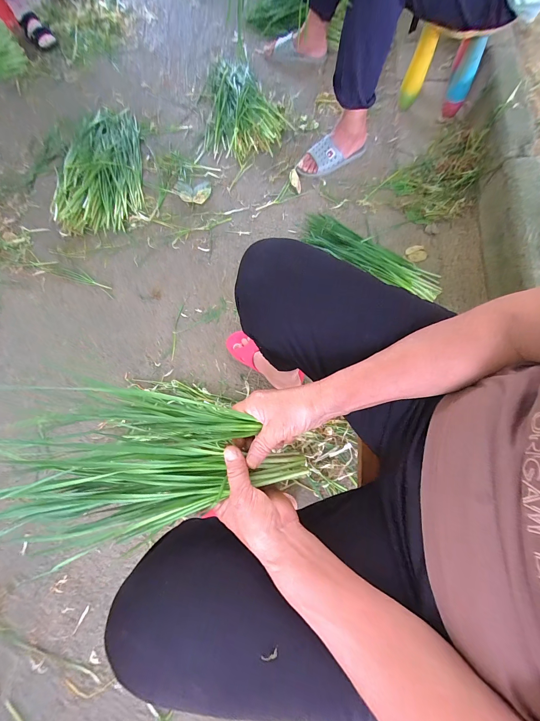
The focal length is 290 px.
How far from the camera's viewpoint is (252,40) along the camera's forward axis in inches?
36.85

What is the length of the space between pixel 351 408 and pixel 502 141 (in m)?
0.897

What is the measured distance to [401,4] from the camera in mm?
614

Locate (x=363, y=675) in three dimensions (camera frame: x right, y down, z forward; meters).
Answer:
(0.072, 0.243, 0.222)

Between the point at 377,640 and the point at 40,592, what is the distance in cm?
81.9

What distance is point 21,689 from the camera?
61.1 cm

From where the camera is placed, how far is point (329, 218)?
0.893 m

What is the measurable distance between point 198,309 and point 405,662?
2.698 ft

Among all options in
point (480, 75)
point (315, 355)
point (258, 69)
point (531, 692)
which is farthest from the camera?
point (258, 69)

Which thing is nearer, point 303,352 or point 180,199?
point 303,352

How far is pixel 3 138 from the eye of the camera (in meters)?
1.038

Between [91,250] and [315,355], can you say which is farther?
[91,250]

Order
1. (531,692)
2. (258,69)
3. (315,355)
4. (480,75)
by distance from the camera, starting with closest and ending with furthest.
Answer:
(531,692) < (315,355) < (480,75) < (258,69)

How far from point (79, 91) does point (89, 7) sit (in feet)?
1.229

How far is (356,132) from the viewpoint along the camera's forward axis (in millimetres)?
868

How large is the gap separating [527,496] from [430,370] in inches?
5.23

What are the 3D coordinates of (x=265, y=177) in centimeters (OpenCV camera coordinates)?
(-1.6, -61.2, 96.1)

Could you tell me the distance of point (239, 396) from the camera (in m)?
0.782

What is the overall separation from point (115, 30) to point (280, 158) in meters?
0.891

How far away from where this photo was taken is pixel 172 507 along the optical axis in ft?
1.012

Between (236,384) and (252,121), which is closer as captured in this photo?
(236,384)

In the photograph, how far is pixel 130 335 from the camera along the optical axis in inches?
33.18

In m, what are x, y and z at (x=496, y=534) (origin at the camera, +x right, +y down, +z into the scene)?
(0.171, 0.131, 0.216)
